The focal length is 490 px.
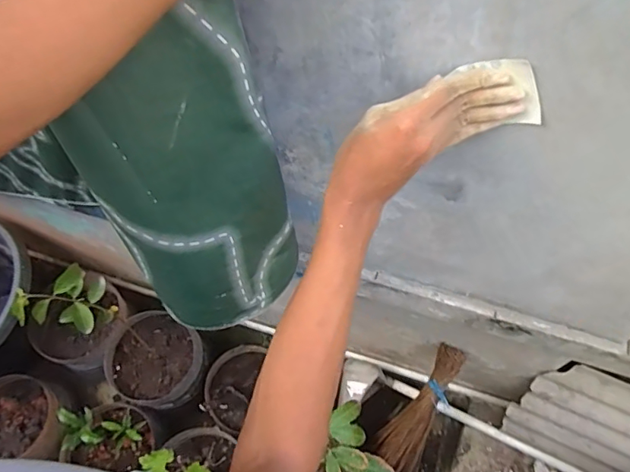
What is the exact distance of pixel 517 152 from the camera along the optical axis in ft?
1.538

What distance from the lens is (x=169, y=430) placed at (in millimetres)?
1285

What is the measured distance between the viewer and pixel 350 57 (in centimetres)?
44.6

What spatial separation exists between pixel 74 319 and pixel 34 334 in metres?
0.407

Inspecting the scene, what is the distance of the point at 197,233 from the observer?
550 millimetres

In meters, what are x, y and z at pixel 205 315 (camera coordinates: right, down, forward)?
(-0.146, 0.107, 0.660)

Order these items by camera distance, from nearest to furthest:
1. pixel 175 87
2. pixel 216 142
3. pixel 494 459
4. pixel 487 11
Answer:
pixel 487 11 → pixel 175 87 → pixel 216 142 → pixel 494 459

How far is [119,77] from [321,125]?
220mm

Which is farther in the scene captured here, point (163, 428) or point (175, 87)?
point (163, 428)

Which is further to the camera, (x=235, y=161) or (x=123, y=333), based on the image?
(x=123, y=333)

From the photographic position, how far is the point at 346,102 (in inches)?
19.88

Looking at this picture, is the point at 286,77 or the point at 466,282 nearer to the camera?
the point at 286,77

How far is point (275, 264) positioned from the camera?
0.662 metres

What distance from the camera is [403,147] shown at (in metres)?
0.407

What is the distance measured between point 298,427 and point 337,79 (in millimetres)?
321

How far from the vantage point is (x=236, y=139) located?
50.3cm

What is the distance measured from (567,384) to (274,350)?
34.15 inches

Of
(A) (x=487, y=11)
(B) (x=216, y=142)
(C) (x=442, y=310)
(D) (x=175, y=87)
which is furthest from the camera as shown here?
(C) (x=442, y=310)

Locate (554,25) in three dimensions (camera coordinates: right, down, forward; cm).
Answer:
(17.2, -15.1, 34.8)

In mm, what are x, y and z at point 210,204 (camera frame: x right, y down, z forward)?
(-113, -34, 538)

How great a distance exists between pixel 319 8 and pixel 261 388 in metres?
0.327

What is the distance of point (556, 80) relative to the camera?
385 mm

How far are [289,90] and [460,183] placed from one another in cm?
21.5
